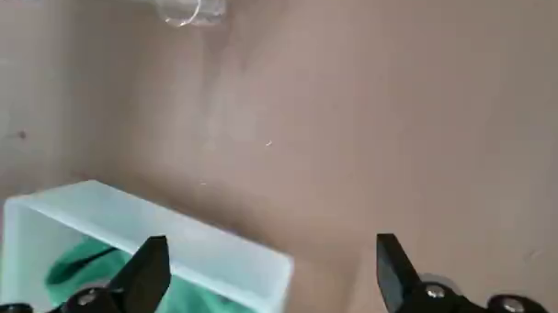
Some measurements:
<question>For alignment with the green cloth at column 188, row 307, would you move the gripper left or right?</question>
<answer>Left</answer>
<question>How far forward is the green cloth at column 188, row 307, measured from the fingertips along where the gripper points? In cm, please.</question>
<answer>About 21.1 cm</answer>
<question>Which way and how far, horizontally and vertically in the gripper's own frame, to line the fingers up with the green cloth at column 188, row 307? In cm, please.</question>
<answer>Left 10.9 cm, down 18.6 cm</answer>
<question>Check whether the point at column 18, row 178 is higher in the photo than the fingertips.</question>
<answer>Yes</answer>
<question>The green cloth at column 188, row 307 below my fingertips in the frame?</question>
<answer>Yes</answer>
